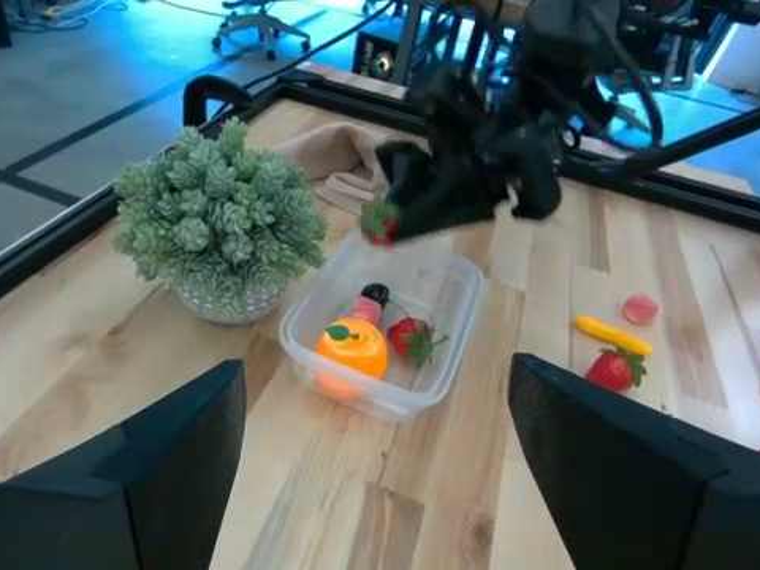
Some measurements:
Centring the strawberry @ (616, 372) horizontally in the frame: does it need to travel right or left?
=> left
Is the strawberry @ (616, 372) found to the left or right of the orange round toy fruit @ (352, 342) in this wrist-cam image?
=> right
